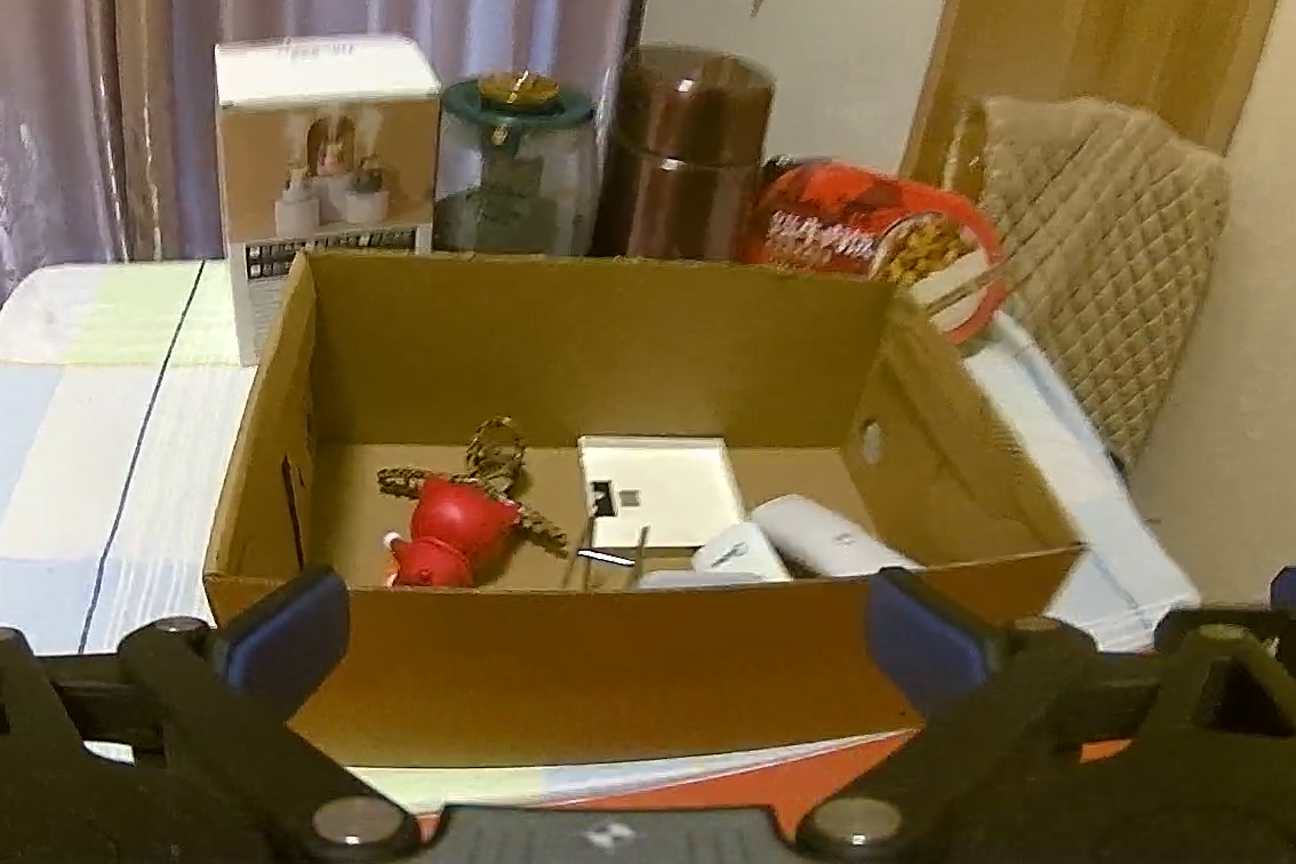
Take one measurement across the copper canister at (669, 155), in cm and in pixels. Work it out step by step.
Real size: about 10.5 cm
Edges: (608, 145), (759, 170)
Size in the image = sqrt((759 - 608)^2 + (170 - 145)^2) = 153 px
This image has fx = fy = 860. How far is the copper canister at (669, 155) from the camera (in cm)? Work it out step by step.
Distance from the camera = focal length * real size / size in the image = 860 * 10.5 / 153 = 59.0 cm
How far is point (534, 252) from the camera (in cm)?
56.3
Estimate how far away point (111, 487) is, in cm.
42.3
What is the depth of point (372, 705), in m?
0.29
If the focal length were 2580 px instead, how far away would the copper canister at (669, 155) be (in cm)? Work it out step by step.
Distance from the camera = focal length * real size / size in the image = 2580 * 10.5 / 153 = 177.1 cm
